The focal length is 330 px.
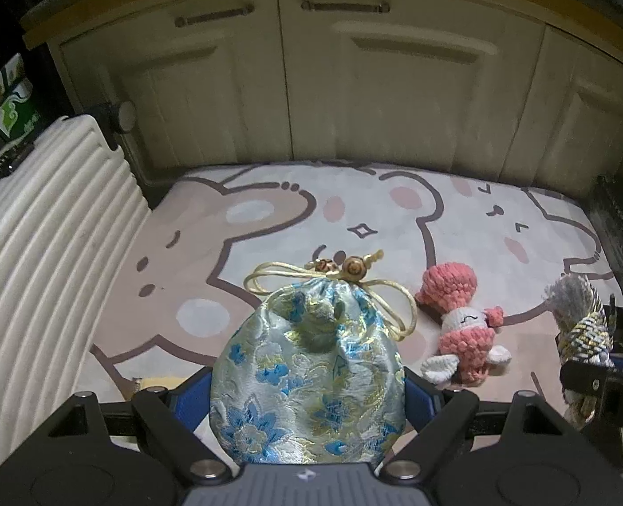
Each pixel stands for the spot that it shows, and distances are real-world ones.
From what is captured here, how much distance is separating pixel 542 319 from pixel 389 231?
22.2 centimetres

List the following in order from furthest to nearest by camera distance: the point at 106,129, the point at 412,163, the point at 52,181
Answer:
1. the point at 412,163
2. the point at 106,129
3. the point at 52,181

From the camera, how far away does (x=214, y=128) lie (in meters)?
0.482

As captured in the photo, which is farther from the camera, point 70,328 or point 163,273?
point 163,273

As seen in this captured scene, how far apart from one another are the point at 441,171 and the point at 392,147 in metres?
0.095

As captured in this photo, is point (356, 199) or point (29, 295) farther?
point (356, 199)

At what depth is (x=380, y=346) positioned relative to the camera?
123 mm

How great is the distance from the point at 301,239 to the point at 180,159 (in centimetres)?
28.6

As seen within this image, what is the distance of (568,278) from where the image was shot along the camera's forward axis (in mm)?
162

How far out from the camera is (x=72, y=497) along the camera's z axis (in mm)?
36

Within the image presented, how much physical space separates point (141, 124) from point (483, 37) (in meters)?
0.522

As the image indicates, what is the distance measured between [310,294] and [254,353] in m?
0.033

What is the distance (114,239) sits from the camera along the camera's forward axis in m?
0.395

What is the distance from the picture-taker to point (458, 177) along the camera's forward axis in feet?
1.576

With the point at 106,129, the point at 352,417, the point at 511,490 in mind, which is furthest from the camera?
the point at 106,129

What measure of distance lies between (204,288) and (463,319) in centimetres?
27.7

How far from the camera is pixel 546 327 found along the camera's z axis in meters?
0.311

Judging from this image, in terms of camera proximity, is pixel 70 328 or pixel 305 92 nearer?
pixel 70 328

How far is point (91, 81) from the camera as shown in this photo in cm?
39.3

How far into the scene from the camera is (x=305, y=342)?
0.427 feet

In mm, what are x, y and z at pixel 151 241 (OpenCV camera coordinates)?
(-224, -22, 430)

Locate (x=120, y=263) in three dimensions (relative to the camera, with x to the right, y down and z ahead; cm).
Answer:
(-26.7, 0.8, 41.2)

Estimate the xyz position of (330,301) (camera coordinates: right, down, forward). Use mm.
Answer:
(8, 20, 133)
